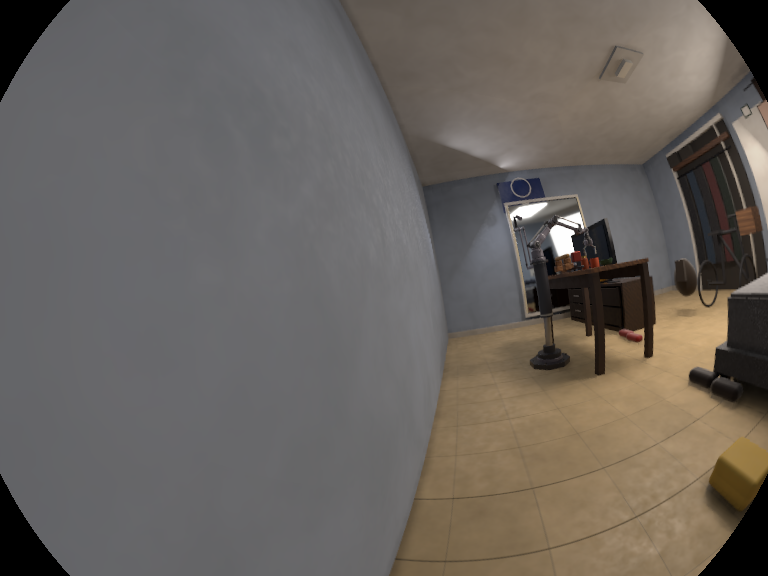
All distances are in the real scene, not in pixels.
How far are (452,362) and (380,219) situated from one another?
2.180 metres

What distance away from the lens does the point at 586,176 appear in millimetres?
3486

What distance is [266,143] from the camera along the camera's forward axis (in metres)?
0.316

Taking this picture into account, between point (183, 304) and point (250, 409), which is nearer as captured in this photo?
point (183, 304)

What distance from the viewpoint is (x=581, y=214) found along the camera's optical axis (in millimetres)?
3460

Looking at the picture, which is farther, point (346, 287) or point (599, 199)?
point (599, 199)

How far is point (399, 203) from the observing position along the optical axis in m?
1.424

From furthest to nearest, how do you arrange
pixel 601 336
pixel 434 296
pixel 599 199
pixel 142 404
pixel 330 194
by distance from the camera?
pixel 599 199, pixel 434 296, pixel 601 336, pixel 330 194, pixel 142 404

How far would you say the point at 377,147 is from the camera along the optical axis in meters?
1.108

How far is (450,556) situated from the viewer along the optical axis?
428 millimetres

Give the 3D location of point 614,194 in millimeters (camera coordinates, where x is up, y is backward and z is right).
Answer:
(1807, -3309, 4456)

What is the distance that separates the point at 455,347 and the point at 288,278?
131.76 inches

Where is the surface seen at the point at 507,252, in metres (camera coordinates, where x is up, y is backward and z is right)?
(0.598, -3.964, 2.082)

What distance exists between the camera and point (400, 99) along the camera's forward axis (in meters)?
2.088

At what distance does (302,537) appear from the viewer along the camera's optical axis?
21.8 cm

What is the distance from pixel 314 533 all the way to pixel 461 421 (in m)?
1.285

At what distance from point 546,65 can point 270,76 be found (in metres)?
2.729

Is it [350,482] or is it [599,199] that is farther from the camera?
[599,199]

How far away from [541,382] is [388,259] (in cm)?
151.0

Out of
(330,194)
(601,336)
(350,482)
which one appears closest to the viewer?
(350,482)

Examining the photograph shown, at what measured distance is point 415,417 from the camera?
95.7cm

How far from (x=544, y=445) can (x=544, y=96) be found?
322.9cm

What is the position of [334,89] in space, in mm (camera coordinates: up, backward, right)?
(628, -634, -157)
